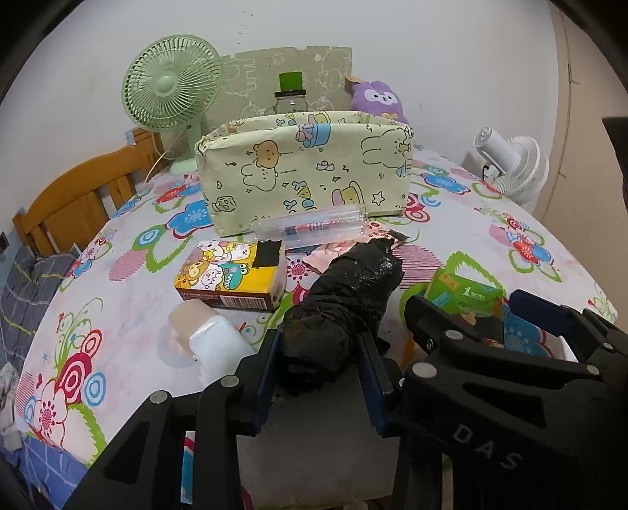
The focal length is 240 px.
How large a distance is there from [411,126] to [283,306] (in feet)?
2.440

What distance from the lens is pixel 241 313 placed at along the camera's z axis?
0.512ft

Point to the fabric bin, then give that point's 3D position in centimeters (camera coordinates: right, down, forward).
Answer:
(302, 177), at (-1.2, -8.3, 19.5)

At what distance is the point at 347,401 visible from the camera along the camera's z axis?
11.1cm

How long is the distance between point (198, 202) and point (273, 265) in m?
0.222

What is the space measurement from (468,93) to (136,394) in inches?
40.77

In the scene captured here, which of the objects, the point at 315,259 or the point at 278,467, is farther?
the point at 315,259

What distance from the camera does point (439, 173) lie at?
14.16 inches

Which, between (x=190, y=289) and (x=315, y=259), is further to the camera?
(x=315, y=259)

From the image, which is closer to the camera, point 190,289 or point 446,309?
point 446,309

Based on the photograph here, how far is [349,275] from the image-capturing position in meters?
0.131

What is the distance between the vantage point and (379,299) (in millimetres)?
131

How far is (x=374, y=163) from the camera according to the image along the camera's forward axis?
19.6 cm

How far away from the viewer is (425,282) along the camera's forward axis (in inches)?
6.69

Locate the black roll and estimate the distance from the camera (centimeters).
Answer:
(345, 310), 11.7 centimeters

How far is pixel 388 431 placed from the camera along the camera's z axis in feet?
0.194

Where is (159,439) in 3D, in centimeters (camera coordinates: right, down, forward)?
(-4.2, 4.5, 4.3)

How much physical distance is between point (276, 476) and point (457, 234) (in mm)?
252

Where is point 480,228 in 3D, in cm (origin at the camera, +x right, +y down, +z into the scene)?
(18.6, -5.1, 22.6)
